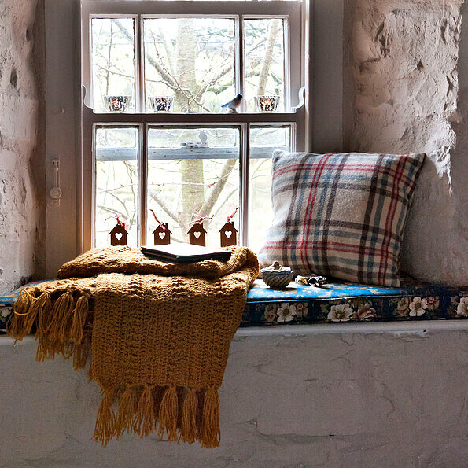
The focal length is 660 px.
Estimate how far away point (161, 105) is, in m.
2.66
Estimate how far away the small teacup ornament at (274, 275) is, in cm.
222.7
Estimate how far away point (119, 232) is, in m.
2.60
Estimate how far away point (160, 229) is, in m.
2.62
